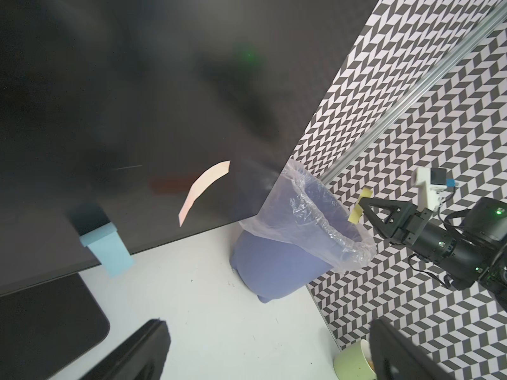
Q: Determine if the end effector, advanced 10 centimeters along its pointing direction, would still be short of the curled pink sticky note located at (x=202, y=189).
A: Yes.
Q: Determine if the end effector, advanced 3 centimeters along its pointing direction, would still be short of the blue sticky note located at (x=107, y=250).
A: Yes.
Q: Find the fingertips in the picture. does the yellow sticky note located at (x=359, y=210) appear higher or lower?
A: The yellow sticky note located at (x=359, y=210) is higher in the picture.
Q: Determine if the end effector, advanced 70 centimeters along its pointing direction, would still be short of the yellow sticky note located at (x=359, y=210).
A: No.
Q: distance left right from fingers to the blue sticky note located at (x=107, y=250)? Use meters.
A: The off-center distance of the blue sticky note located at (x=107, y=250) from the gripper centerline is 0.109 meters left.
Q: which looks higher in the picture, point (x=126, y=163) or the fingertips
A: In the picture, point (x=126, y=163) appears higher than the fingertips.
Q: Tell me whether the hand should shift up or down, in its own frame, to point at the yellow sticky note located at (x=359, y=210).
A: To aim directly at the yellow sticky note located at (x=359, y=210), the end effector must shift, in its own frame, down.
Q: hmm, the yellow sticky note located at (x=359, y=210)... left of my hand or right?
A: To line up with the yellow sticky note located at (x=359, y=210), the gripper must shift right.
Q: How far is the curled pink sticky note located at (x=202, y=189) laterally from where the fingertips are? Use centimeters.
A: The side offset from the fingertips to the curled pink sticky note located at (x=202, y=189) works out to 5.1 centimeters left.
